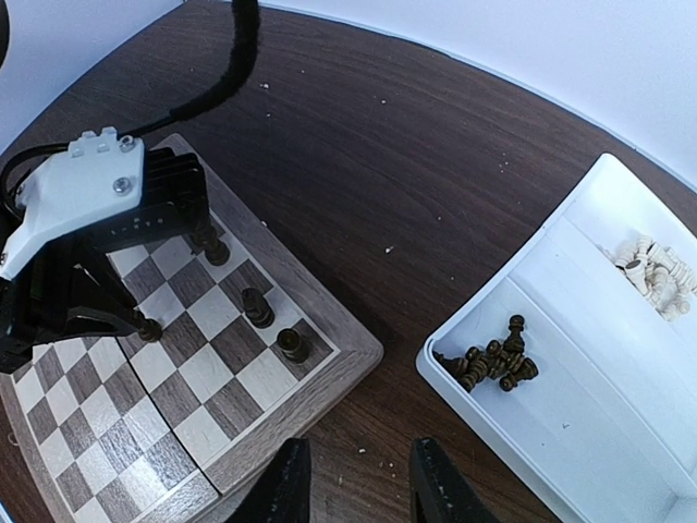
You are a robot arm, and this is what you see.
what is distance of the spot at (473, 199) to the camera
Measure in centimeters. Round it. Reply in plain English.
About 31 centimetres.
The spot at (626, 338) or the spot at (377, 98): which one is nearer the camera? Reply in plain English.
The spot at (626, 338) is closer to the camera.
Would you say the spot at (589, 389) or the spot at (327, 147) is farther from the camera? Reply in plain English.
the spot at (327, 147)
